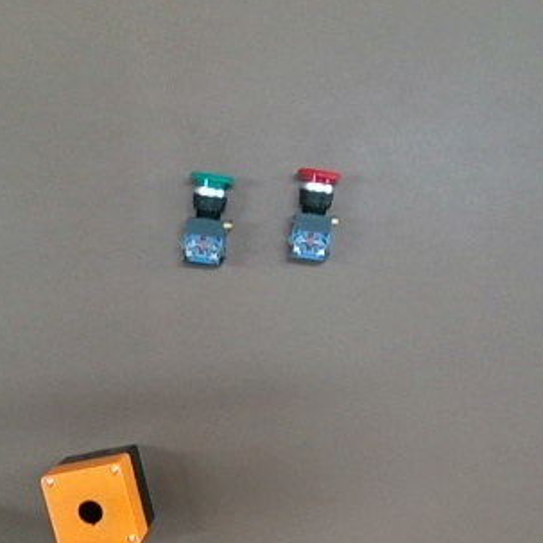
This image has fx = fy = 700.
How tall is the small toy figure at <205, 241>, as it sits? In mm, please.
28

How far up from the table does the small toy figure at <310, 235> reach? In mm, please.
27

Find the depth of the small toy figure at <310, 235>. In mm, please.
601

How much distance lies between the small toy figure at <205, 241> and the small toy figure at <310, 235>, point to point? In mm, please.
91

